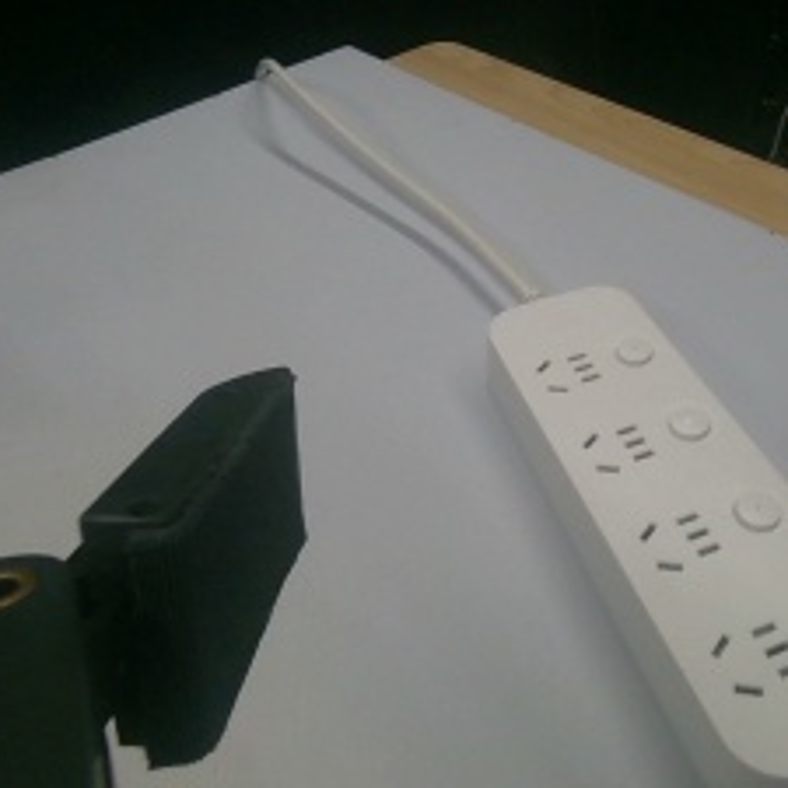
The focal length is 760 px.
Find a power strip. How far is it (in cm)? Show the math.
Location: (709, 544)
Edge pixels: (607, 604), (784, 483)
Apparent size = √((784 - 607)² + (604 - 483)²) = 214 px
Physical size ≈ 7.1 cm
Distance from the camera = focal length × physical size / apparent size = 760 × 7.1 / 214 = 25.2 cm
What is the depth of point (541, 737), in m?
0.23
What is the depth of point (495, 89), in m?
0.60
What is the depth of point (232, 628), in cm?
7.6
